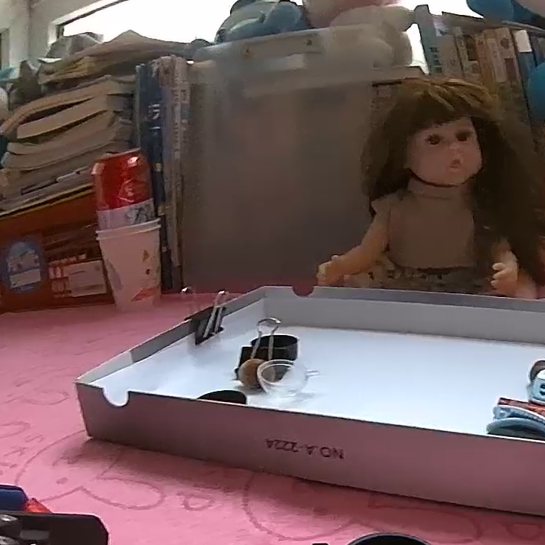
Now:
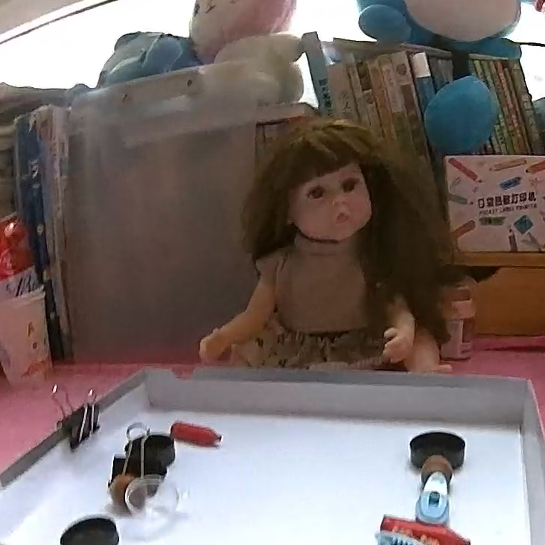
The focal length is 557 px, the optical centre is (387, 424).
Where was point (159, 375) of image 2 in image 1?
[279, 292]
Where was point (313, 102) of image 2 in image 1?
[424, 67]
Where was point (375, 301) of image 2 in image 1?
[482, 242]
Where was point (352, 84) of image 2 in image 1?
[460, 54]
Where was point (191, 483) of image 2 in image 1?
[315, 374]
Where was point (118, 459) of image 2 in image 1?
[245, 348]
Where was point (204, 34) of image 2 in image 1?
[318, 3]
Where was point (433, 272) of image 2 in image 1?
[534, 222]
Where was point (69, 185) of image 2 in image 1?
[189, 129]
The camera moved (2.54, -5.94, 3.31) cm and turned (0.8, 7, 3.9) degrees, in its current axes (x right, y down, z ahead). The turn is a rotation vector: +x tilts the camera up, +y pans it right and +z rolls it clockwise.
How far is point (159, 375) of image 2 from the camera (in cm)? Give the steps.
Match in image 1: (279, 292)
Lens distortion: too large to triangulate
Depth by eye ≈ 41.9 cm
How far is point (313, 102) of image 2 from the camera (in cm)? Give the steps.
Match in image 1: (424, 67)
Lens distortion: too large to triangulate
Depth by eye ≈ 52.1 cm
